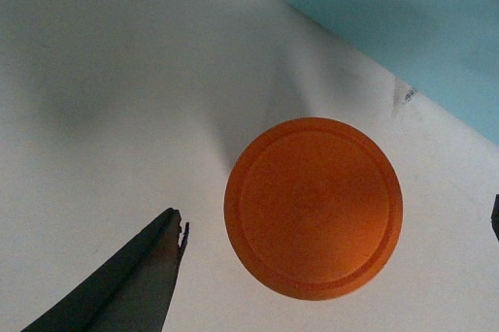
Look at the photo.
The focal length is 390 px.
**narrower than 0.06 m, the orange cylinder?**
Yes.

